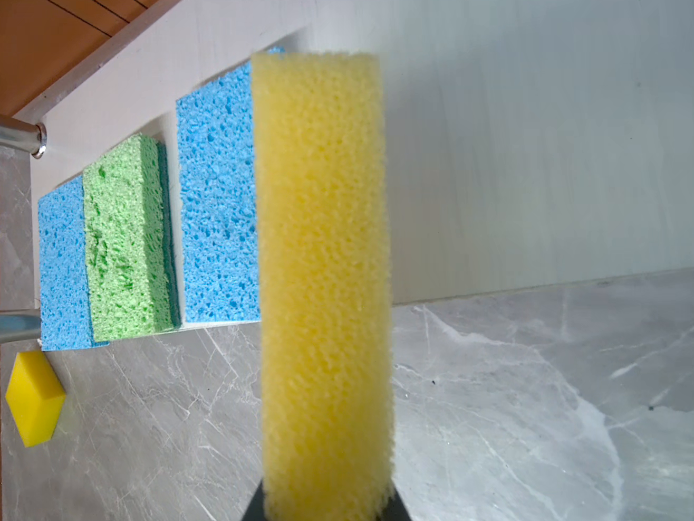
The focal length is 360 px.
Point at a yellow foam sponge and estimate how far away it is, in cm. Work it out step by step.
Pixel: (318, 97)
Opposite edges: (261, 328), (390, 324)
Apparent size = sqrt((390 - 261)^2 + (328 - 324)^2) = 129 px
Physical size ≈ 2.5 cm
Depth = focal length * physical size / apparent size = 360 * 2.5 / 129 = 7.0 cm
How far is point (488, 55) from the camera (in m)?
0.135
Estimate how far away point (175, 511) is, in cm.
32.2
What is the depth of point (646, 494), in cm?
15.8
